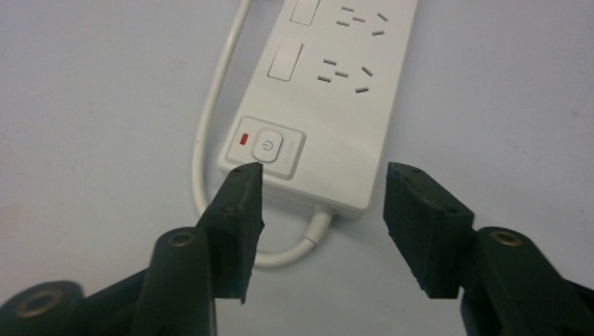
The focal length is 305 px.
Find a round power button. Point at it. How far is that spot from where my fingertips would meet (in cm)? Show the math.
Where the fingertips would meet: at (320, 191), depth ≈ 11.2 cm
Round power button: at (268, 146), depth ≈ 16.3 cm
Forward = object depth - fingertip depth = 16.3 - 11.2 = 5.1 cm
Right of the fingertips ≈ -2.4 cm
Down from the fingertips ≈ -2.0 cm
Straight-line distance = sqrt(forward^2 + right^2 + down^2) = sqrt(5.1^2 + (-2.4)^2 + (-2.0)^2) = 6.0 cm
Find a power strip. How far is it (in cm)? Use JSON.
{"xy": [336, 90], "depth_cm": 17.8}
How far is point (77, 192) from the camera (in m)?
0.18
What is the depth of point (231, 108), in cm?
20.1
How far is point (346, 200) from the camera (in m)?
0.16
